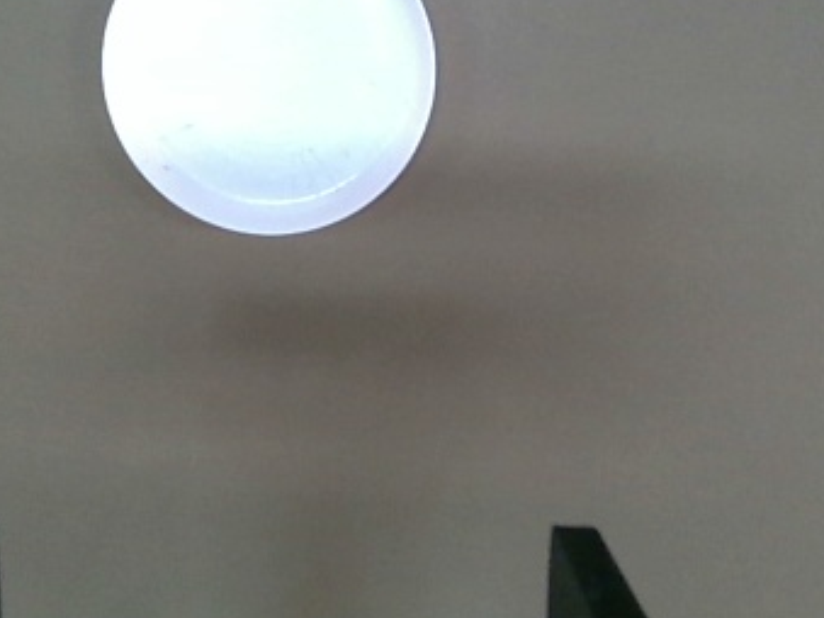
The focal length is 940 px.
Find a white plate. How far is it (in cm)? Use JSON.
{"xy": [268, 69], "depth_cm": 53.3}
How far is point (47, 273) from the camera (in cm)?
57.1
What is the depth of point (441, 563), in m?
0.61
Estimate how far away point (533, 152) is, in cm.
54.8
